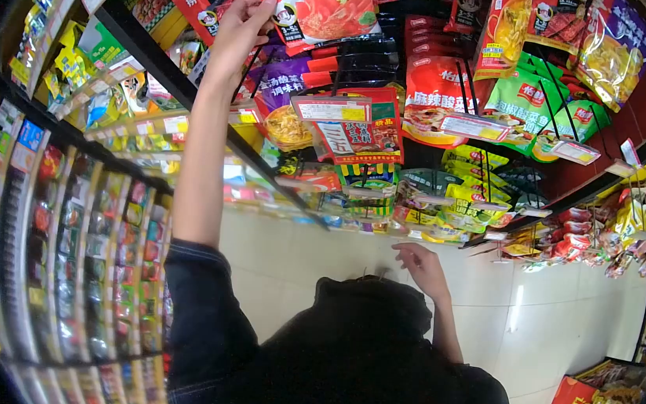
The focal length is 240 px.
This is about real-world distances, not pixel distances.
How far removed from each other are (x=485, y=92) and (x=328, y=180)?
1.820 ft

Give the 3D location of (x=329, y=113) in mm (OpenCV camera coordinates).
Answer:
(8, -116, 300)

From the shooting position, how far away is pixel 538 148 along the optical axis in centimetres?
42.8

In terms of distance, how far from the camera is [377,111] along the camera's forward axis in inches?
14.66

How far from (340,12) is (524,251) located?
102.4 cm

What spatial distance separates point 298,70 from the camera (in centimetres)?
44.1

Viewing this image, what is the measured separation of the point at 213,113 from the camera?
258 millimetres

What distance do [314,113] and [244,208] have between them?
4.744ft

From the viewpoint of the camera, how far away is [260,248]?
1586 mm

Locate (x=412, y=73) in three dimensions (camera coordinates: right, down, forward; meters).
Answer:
(0.162, -0.234, 0.372)

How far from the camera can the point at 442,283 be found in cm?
42.4

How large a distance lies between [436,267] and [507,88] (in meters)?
0.40

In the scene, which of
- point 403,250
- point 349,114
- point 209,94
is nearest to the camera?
point 209,94

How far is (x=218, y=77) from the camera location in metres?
0.23

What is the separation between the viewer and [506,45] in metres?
0.20

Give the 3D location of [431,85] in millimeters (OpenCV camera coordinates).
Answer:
(203, -220, 384)

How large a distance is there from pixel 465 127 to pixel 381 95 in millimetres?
143

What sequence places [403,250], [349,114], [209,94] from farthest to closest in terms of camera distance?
[403,250], [349,114], [209,94]

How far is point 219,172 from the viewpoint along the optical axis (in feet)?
1.01

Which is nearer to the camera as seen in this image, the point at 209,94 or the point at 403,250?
the point at 209,94

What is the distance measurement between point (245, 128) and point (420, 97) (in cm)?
43.5

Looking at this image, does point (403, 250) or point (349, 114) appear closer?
point (349, 114)
